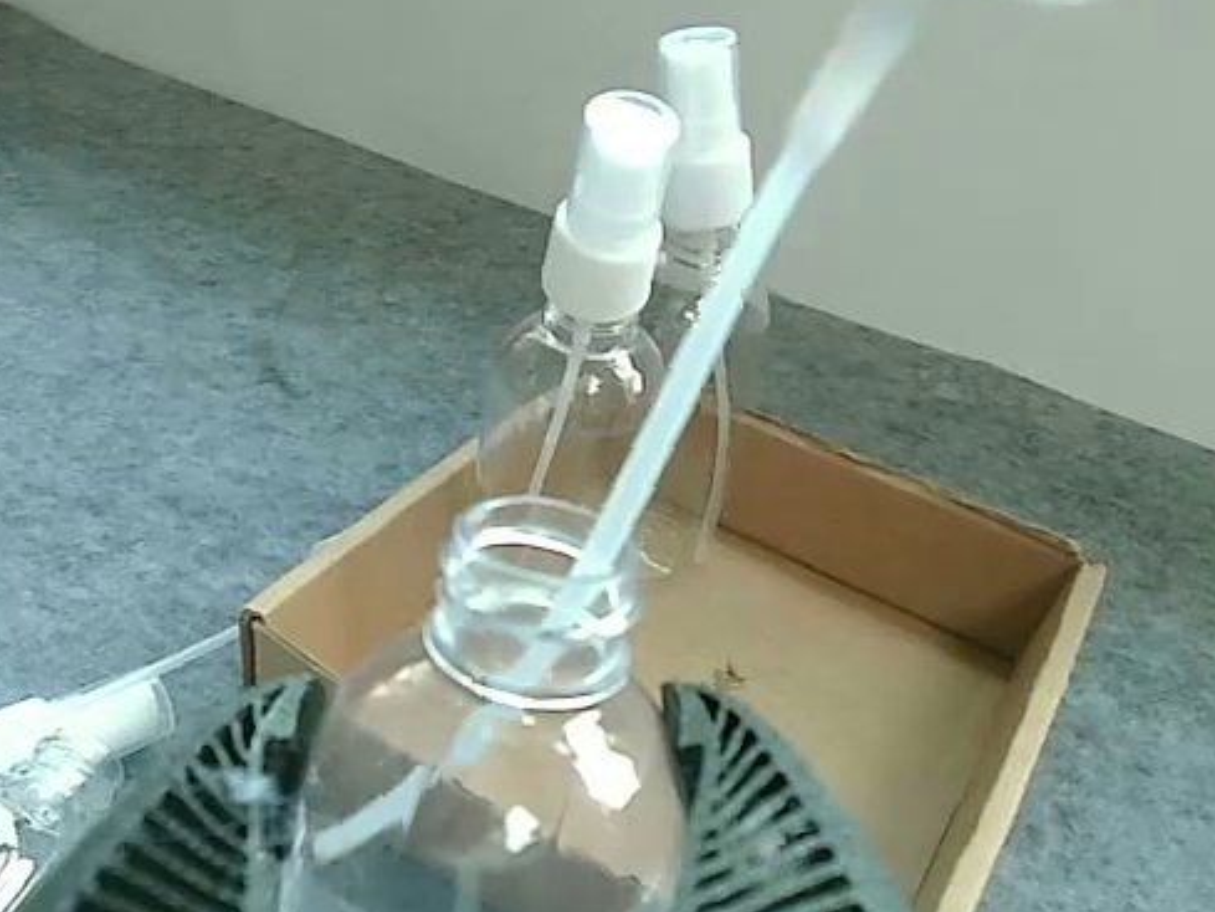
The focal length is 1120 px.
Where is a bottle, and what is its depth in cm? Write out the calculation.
Pixel: (483, 873)
Opposite edges: (301, 790), (674, 790)
Apparent span = 674 - 301 = 373 px
Physical span ≈ 3.6 cm
Depth = focal length × physical span / apparent span = 1120 × 3.6 / 373 = 10.8 cm
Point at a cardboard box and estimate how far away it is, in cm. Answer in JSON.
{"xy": [895, 622], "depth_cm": 32.0}
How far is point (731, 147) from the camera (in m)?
0.252
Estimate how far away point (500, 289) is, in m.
0.462
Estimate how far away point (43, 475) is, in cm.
33.5
